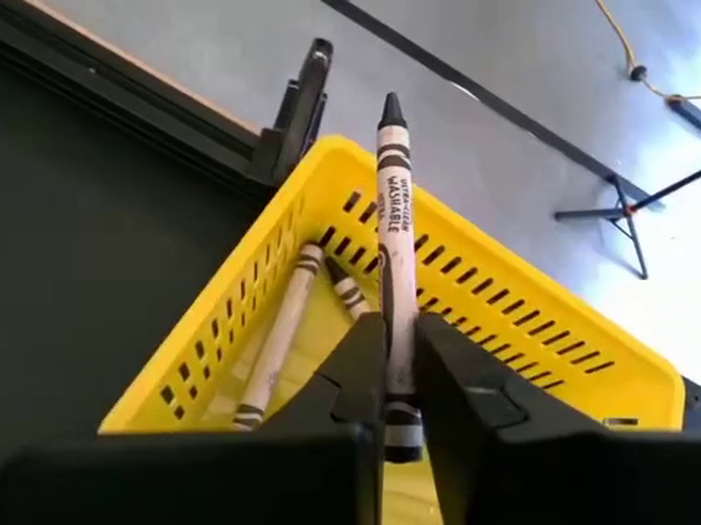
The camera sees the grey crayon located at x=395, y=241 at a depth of 11.6 centimeters.
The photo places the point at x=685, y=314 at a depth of 156.9 centimeters.
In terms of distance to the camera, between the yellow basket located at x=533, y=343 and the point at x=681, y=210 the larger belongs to the point at x=681, y=210.
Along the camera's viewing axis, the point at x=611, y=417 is 18.1 centimeters out.
